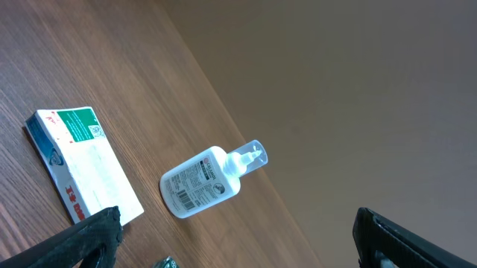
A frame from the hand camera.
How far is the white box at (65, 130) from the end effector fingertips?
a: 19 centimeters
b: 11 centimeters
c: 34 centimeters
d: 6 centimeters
a
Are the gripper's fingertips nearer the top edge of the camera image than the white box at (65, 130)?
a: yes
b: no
b
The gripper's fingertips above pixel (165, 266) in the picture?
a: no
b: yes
b
